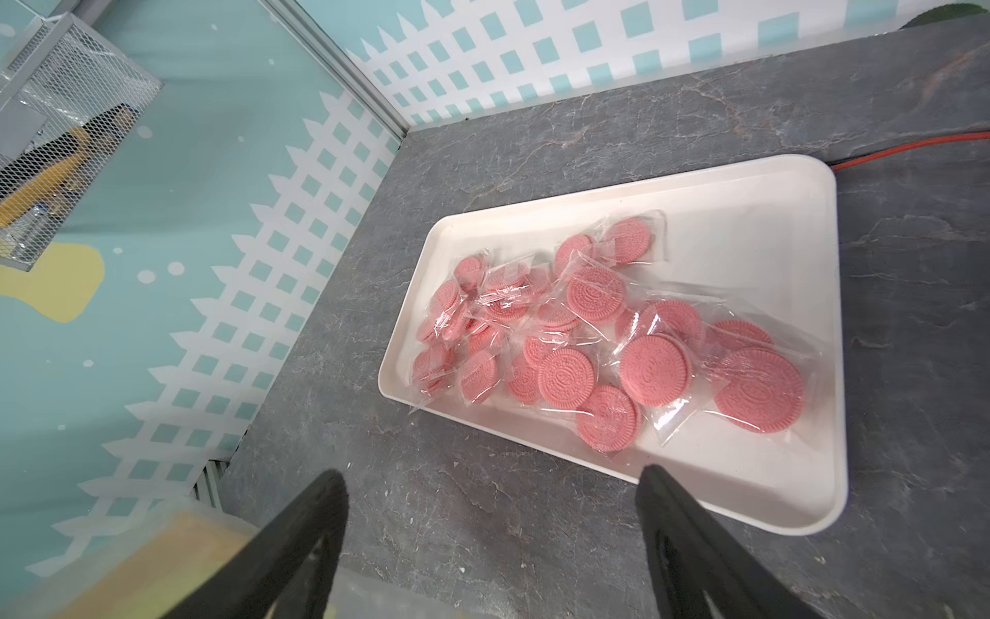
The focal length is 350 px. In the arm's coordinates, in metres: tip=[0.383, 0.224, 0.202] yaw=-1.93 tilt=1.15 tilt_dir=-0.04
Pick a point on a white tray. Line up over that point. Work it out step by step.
White tray: at (751, 215)
Spot straight below the gripper: (654, 527)
Error right in the image ≈ 0.119 m
Error up in the image ≈ 0.188 m
Image right, in the arm's axes = (cos(yaw), sin(yaw)) = (cos(-1.93), sin(-1.93)) = (-0.352, -0.936)
Image up, in the arm's axes = (-sin(yaw), cos(yaw)) = (0.936, -0.352)
Move = error right × image right + error up × image up = 0.119 × (-0.352, -0.936) + 0.188 × (0.936, -0.352) = (0.134, -0.178) m
New position = tip + move = (0.383, 0.224) + (0.134, -0.178) = (0.517, 0.046) m
Distance to move = √(0.134² + (-0.178)²) = 0.223 m
Already lined up (within 0.02 m)? 0.223 ≥ 0.02, so no
